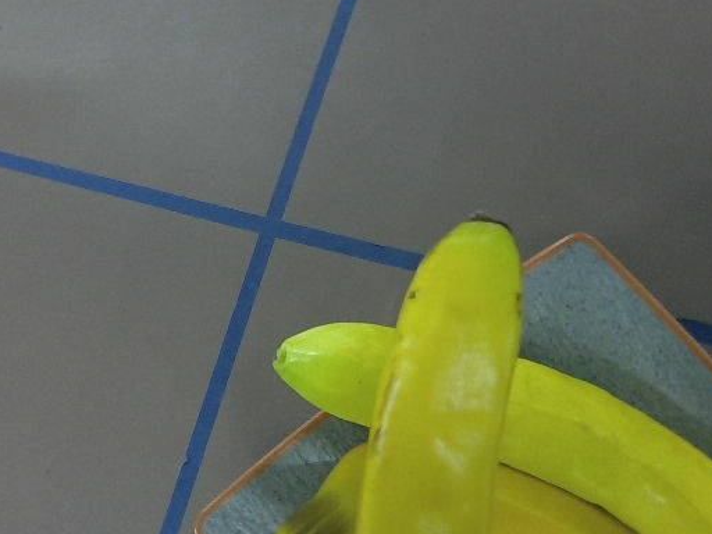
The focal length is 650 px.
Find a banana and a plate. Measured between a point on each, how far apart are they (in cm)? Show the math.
Banana: at (427, 484), depth ≈ 14.0 cm
Plate: at (594, 324), depth ≈ 26.3 cm
Gap across the image ≈ 8.1 cm
Depth gap = 26.3 − 14.0 = 12.3 cm
Straight-line distance = √(gap across the image² + depth gap²) = √(8.1² + 12.3²) = 14.7 cm
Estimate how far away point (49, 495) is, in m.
0.358
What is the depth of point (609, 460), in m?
0.234
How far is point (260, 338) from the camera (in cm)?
35.3
